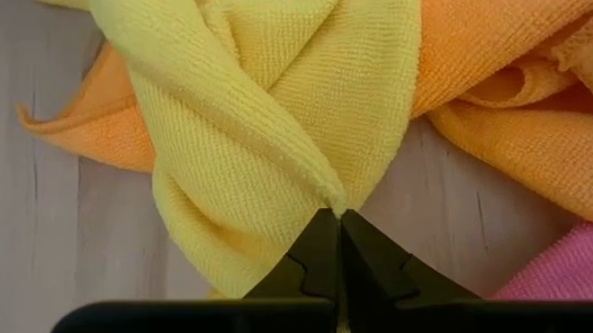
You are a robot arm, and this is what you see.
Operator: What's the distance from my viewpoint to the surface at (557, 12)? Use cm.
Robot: 11.1 cm
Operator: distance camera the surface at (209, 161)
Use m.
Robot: 0.124 m
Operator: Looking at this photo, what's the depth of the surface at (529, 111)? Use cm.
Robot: 13.5 cm
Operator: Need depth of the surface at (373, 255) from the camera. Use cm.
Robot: 7.5 cm
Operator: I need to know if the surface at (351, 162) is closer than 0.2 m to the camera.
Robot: yes
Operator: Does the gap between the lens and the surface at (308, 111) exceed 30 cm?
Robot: no
